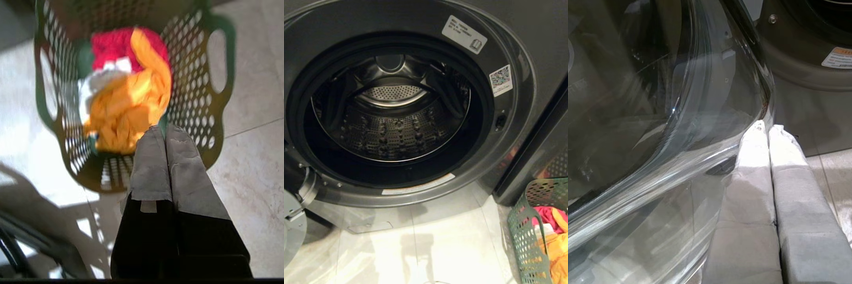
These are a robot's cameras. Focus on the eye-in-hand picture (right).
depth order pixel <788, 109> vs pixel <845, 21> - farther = pixel <788, 109>
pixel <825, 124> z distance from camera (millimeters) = 652
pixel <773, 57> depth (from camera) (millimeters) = 474
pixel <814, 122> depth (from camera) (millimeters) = 634
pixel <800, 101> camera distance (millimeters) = 558
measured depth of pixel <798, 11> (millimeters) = 416
